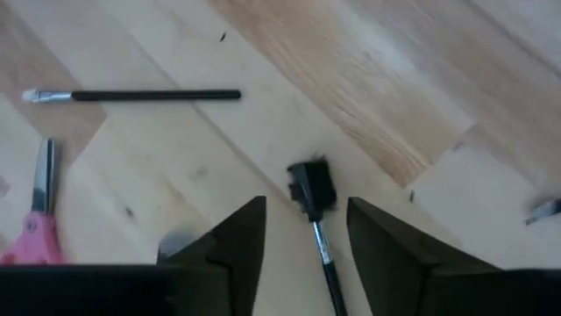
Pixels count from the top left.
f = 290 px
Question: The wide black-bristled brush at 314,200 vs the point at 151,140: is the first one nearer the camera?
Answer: Yes

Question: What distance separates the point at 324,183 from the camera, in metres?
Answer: 0.140m

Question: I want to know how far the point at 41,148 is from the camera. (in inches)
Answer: 7.3in

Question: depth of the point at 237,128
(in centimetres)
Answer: 15.4cm

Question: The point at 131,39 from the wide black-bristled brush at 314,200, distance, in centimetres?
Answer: 13.9cm

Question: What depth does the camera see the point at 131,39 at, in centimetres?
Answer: 16.5cm

